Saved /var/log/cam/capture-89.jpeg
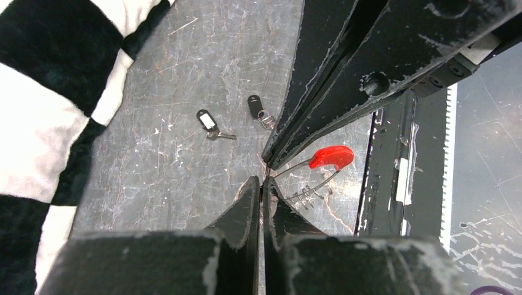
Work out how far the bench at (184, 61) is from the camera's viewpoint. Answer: Its depth is about 50.2 centimeters.
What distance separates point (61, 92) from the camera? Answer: Roughly 36.7 centimeters.
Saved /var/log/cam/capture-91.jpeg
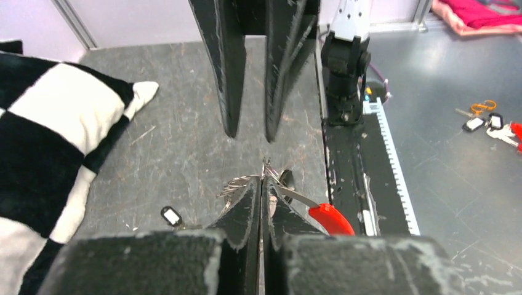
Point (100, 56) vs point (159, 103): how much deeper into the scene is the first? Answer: It's 16.3 centimeters deeper.
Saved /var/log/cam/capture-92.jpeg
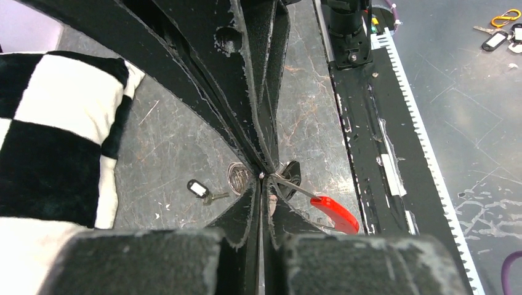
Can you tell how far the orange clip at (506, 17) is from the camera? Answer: 48.6 centimeters.
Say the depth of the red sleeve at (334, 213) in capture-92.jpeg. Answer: Roughly 17.3 centimeters from the viewpoint.
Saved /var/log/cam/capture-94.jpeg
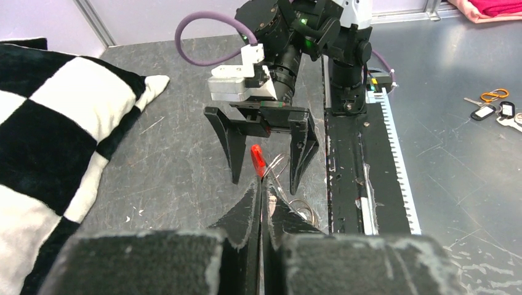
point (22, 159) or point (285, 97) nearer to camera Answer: Point (285, 97) is closest.
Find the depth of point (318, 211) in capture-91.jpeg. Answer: 16.4 centimeters, roughly.
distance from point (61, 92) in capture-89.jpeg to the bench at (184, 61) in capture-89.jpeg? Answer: Straight line: 20.8 centimeters.
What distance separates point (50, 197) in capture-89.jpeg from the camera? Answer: Somewhere near 37.1 centimeters.
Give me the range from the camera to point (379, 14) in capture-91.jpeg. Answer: It's roughly 75.7 centimeters from the lens.
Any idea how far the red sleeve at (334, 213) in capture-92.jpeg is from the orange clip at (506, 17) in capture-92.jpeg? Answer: Roughly 58.0 centimeters in a straight line.
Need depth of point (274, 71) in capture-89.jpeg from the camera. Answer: 48.5 centimeters, roughly.
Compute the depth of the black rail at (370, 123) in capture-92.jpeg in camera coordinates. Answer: Depth: 46.6 centimeters.
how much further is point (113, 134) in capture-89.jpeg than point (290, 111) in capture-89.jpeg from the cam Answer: 34.2 centimeters, approximately.
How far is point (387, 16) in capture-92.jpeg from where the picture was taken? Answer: Its depth is about 54.3 centimeters.
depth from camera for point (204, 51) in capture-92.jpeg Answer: It's roughly 7.9 centimeters from the lens.
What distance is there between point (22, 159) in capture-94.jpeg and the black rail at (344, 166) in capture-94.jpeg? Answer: Around 52.3 centimeters.
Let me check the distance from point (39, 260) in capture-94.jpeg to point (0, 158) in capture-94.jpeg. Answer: About 16.3 centimeters apart.
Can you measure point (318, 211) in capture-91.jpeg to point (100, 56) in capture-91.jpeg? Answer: 90.2 centimeters
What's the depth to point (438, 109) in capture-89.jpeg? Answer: It's about 44.2 centimeters away.
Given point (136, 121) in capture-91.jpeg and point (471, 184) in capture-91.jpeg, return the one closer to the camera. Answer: Closer: point (471, 184) in capture-91.jpeg
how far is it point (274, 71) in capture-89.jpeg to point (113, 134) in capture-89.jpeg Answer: About 30.4 centimeters, straight-line.
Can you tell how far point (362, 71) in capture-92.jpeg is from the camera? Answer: 50.7 centimeters, roughly.
